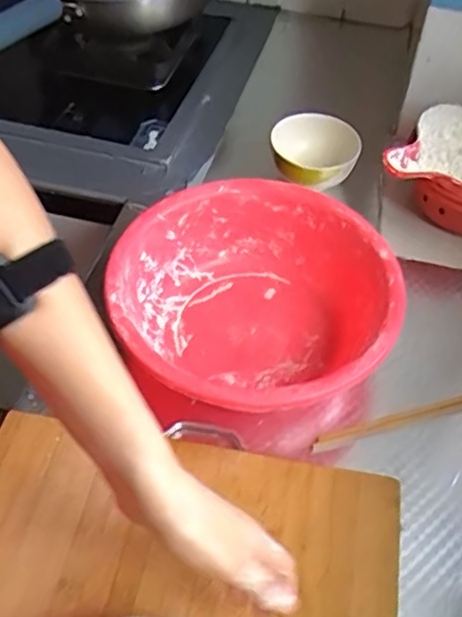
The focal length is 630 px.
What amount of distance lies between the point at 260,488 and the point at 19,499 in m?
0.199

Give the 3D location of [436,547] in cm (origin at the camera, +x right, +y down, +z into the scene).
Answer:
(17.1, 19.9, 51.9)

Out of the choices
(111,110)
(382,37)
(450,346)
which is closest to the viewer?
(450,346)

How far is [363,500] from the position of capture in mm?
518

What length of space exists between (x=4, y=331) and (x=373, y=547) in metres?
0.334

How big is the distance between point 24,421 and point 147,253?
19.5 cm

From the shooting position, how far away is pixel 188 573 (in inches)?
18.71

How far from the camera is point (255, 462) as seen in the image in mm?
535

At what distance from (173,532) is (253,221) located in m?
0.413

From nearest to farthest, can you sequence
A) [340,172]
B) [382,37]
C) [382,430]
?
[382,430]
[340,172]
[382,37]

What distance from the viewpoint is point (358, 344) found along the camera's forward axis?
2.021 feet

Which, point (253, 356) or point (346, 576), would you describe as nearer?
point (346, 576)

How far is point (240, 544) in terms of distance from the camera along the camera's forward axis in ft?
1.160

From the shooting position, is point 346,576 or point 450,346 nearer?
point 346,576

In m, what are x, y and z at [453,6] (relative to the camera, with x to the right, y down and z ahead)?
(0.283, -0.384, 0.786)

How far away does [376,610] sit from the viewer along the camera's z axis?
47.2cm

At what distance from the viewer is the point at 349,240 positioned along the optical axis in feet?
2.113

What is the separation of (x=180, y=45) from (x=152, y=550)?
0.760m

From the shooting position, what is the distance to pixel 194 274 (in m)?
0.691

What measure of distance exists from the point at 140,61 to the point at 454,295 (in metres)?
0.572

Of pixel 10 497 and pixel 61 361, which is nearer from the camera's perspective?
pixel 61 361

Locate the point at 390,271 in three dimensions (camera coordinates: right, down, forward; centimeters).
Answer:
(15.0, -3.5, 58.7)

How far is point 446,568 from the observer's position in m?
0.511
